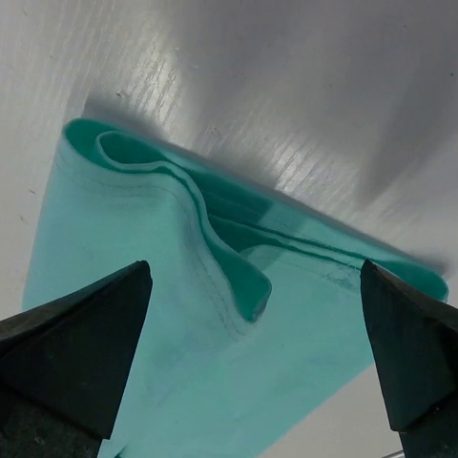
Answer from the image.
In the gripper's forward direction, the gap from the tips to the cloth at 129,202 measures 30 mm.
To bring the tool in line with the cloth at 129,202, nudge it left.
